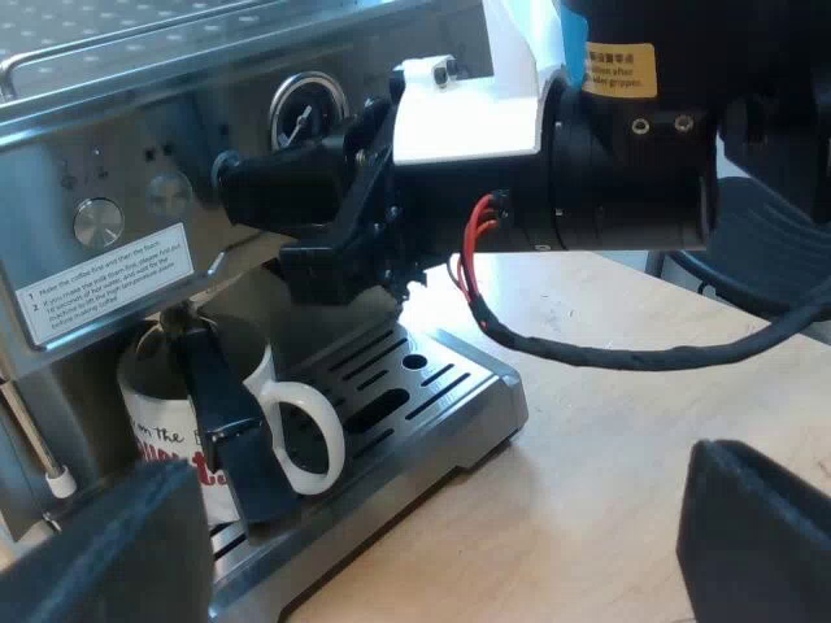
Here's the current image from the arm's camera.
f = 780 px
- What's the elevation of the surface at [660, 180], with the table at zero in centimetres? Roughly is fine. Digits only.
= 31
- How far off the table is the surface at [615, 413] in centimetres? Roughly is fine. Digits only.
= 0
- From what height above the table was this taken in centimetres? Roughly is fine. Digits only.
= 41
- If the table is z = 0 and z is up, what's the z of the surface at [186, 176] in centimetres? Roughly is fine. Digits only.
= 28
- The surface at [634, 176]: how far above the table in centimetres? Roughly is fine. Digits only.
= 31
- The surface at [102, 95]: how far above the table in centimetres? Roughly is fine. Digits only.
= 32
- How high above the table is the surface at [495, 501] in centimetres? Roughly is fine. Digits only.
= 0
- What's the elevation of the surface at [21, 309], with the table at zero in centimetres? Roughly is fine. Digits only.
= 25
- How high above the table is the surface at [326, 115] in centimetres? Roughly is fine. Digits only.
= 28
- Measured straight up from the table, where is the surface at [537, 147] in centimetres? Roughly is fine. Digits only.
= 31
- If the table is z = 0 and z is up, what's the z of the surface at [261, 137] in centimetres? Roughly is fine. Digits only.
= 28
